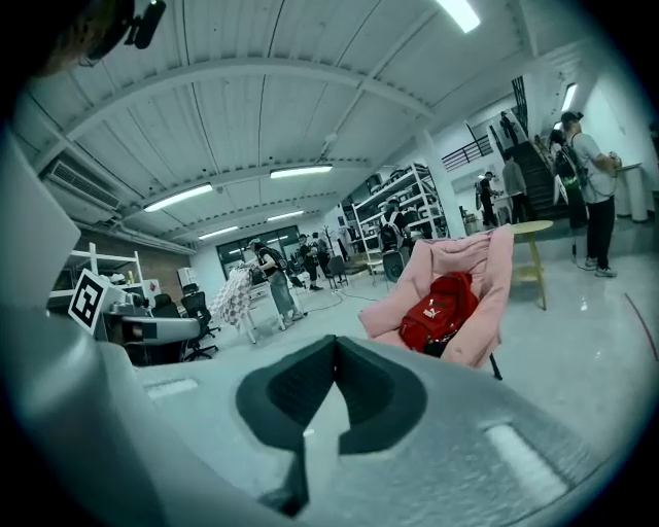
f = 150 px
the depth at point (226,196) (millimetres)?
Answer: 3068 mm from the camera.
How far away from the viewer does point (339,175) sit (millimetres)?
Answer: I'd estimate 3974 mm.
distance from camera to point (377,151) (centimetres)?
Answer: Estimated at 320.1 cm.
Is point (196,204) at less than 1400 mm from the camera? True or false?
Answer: false
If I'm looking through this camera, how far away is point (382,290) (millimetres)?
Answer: Roughly 2815 mm.
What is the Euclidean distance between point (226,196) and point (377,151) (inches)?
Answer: roughly 146.9 in
